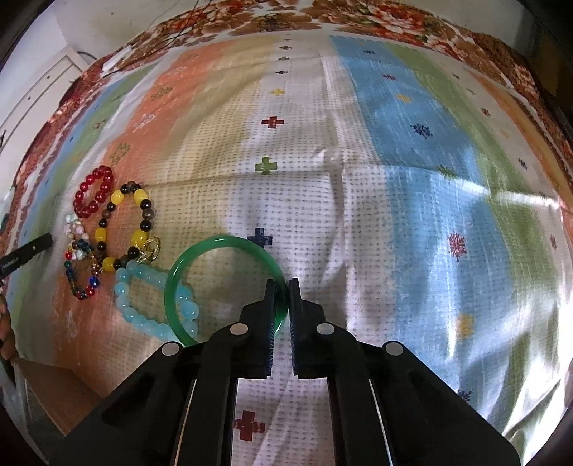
As far as I can tell, point 107,256 is 146 mm from the camera.
Between point 337,333 and point 307,229, the nearer to the camera turns out to be point 337,333.
From where the picture was taken, point 324,411 is about 91 mm away.
Point 298,270 appears at a camera distance of 125 mm.
A straight line from point 325,228 to point 107,256 would be 183 mm long.
